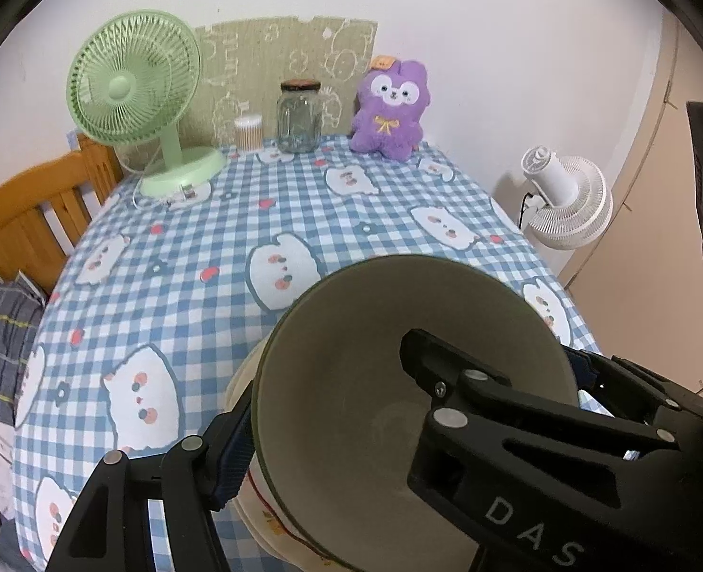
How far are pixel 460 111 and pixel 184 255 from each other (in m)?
0.67

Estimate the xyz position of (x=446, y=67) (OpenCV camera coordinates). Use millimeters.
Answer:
(211, -494, 498)

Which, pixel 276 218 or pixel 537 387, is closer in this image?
pixel 537 387

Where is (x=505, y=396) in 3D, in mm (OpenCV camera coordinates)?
(40, 28, 64)

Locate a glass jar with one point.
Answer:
(298,117)

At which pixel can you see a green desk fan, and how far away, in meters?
(141,115), 0.268 meters

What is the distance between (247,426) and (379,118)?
541 millimetres

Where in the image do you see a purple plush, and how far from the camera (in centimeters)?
(391,115), 47.2 centimeters

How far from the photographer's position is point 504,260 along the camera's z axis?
0.35 m

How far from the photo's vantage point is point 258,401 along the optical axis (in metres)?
0.08

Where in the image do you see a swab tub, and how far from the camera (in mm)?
(248,131), 463 mm

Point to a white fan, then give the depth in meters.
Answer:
(565,200), 0.588 meters

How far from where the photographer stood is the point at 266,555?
0.13m

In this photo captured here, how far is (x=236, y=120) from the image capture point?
18.04 inches

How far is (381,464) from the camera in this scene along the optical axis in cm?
11.4

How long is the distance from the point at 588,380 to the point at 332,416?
0.399 feet

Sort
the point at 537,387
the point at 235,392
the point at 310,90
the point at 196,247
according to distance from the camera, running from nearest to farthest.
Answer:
the point at 537,387 → the point at 235,392 → the point at 196,247 → the point at 310,90

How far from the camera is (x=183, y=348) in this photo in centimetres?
22.8

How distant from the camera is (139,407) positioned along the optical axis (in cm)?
18.4

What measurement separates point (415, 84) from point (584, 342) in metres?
0.52

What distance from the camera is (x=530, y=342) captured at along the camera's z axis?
112 millimetres

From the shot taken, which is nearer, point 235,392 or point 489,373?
point 489,373
